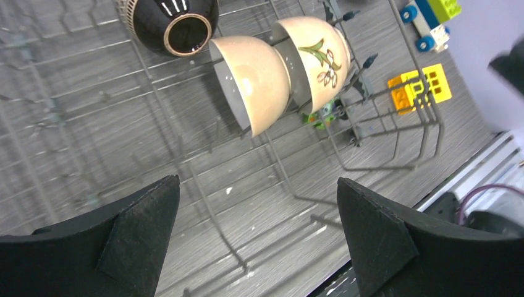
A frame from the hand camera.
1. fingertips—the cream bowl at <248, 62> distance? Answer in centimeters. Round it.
about 14 cm
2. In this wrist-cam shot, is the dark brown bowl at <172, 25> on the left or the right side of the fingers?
left
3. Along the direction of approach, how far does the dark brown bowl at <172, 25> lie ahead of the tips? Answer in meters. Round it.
about 0.18 m
